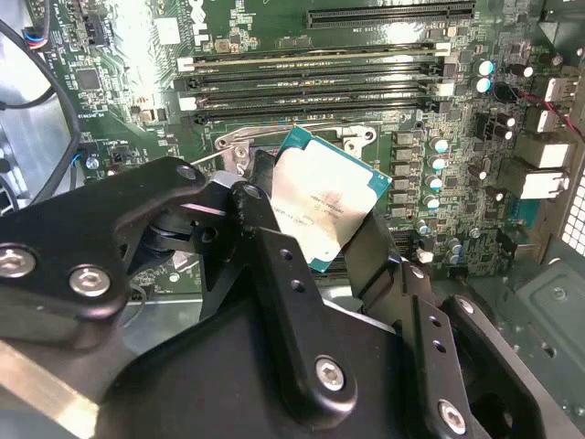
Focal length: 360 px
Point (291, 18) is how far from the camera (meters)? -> Approximately 0.202 m.
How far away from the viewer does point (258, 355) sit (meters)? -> It's about 0.067 m away.
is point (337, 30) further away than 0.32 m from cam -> no
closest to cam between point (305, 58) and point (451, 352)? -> point (451, 352)
